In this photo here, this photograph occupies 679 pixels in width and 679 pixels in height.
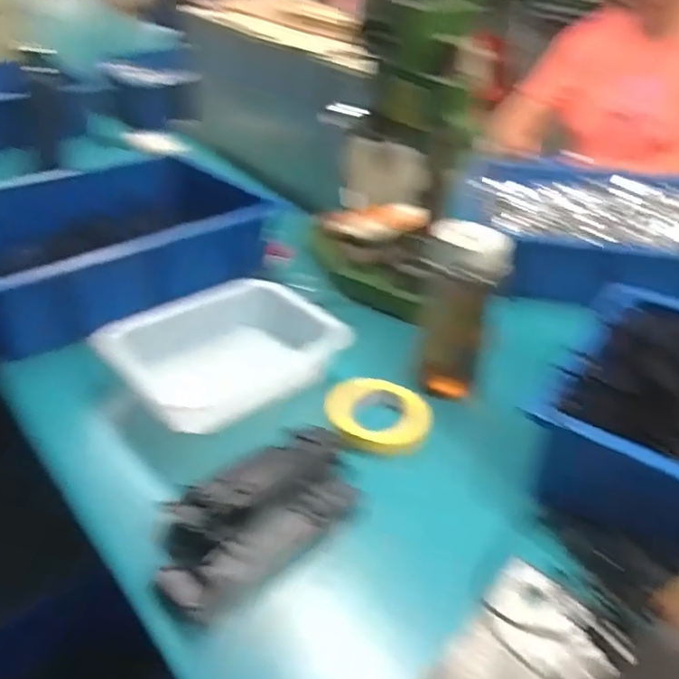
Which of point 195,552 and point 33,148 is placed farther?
point 33,148

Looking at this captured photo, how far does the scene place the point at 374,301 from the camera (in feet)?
3.308

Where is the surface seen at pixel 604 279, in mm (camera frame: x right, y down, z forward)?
(311, -71, 734)

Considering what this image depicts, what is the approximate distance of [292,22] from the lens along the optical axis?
1.405 metres

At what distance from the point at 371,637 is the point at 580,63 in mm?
1376

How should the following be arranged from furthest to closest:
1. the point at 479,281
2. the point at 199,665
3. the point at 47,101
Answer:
the point at 47,101 → the point at 479,281 → the point at 199,665

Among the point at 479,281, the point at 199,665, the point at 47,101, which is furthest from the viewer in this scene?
the point at 47,101

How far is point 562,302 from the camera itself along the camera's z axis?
0.736 metres

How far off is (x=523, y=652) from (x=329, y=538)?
7.10 inches

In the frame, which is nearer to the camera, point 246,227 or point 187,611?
point 187,611

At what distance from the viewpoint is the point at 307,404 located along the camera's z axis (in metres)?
0.688

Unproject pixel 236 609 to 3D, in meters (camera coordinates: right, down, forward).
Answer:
(-0.083, 0.217, 0.506)

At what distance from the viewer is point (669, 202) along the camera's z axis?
100.9cm

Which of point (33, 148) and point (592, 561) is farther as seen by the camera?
point (33, 148)

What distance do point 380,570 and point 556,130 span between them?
1.172 meters

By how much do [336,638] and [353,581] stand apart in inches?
1.94

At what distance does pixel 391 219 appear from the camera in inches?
37.96

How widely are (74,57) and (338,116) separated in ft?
4.971

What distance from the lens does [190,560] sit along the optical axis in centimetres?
51.8

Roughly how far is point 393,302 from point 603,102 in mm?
816

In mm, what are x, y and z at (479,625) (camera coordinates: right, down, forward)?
(113, 232, 508)

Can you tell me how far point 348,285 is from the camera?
1.004 meters

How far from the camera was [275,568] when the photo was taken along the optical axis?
1.751ft
